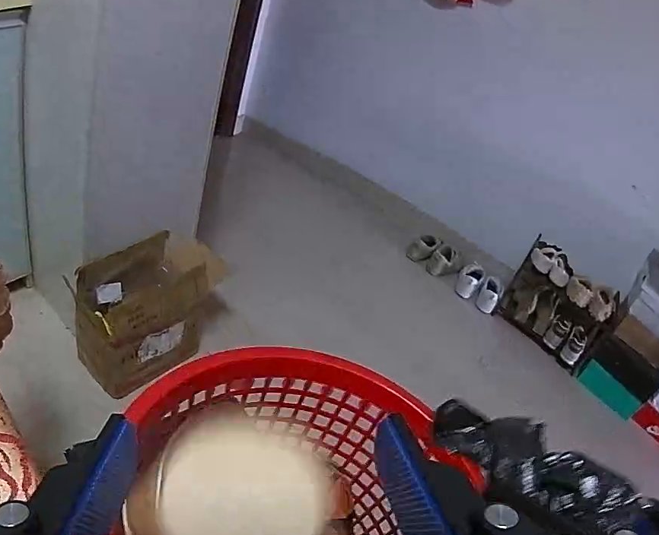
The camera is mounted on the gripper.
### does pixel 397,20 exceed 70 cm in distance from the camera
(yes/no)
yes

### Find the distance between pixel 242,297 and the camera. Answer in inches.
about 51.9 in

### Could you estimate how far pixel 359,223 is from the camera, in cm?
about 189.9 cm

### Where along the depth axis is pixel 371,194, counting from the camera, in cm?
about 206.0 cm

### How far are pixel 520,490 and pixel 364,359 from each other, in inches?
about 45.1 in

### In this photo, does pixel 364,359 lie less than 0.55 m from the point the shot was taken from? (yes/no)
no

